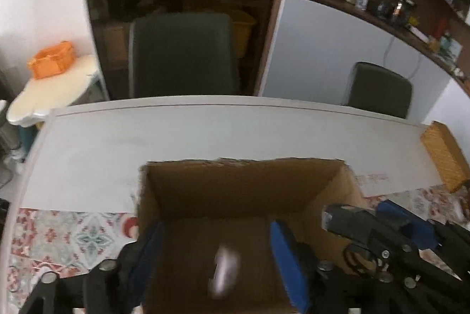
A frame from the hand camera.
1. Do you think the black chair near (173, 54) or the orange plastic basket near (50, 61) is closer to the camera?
The black chair
